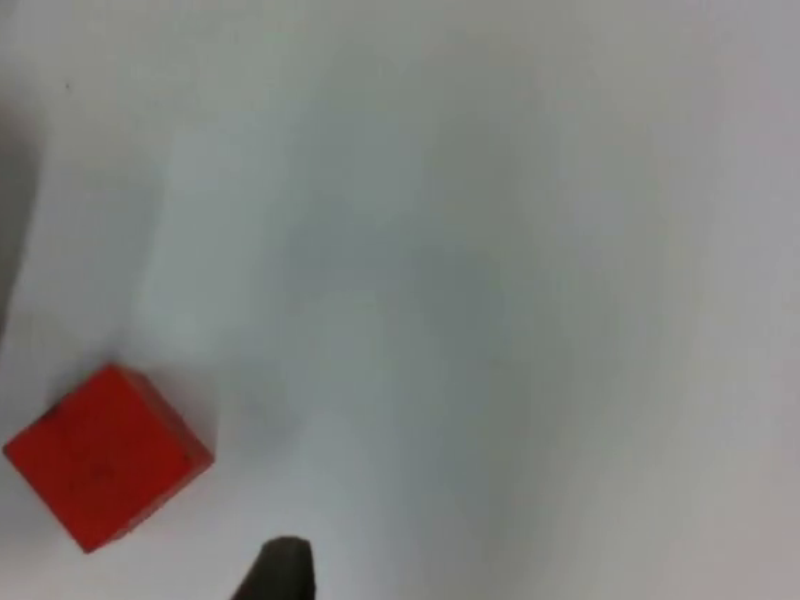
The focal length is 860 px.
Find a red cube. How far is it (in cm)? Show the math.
Location: (110, 452)
Opposite edges: (63, 399), (154, 510)
Size in pixels = √((154 - 63)² + (510 - 399)²) = 144 px
Real size ≈ 5.0 cm
Distance = focal length · real size / size in pixels = 860 · 5.0 / 144 = 29.9 cm
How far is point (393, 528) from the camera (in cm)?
34.4
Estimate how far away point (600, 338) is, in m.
0.35
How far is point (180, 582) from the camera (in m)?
0.34
